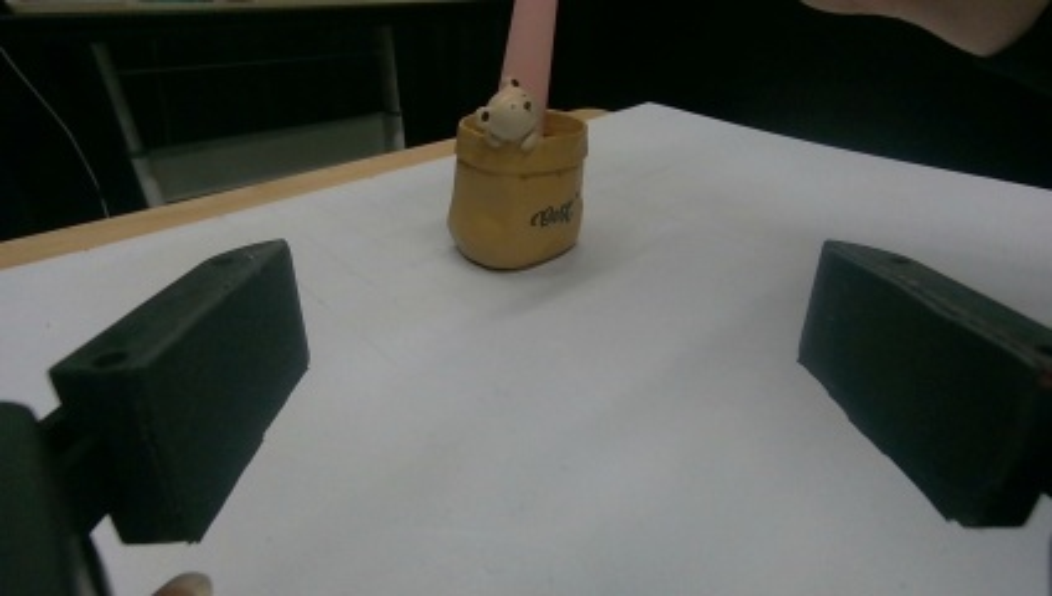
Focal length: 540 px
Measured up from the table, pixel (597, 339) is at 0 cm.
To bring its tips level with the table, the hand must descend 11 cm.
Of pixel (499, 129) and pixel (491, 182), pixel (491, 182) is lower.
